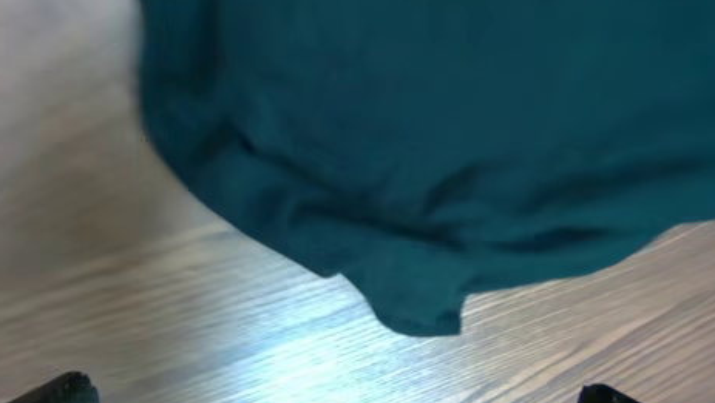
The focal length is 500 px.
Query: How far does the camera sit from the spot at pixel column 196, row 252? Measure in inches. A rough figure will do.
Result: 10 inches
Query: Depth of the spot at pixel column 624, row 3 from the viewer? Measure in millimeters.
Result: 294 millimeters
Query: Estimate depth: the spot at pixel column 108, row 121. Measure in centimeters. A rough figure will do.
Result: 23 centimeters
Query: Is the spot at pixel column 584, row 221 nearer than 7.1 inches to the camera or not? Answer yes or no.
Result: no
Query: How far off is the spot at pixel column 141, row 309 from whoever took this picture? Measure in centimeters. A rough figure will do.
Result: 26 centimeters
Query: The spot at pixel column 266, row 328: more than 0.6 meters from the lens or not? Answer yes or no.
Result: no
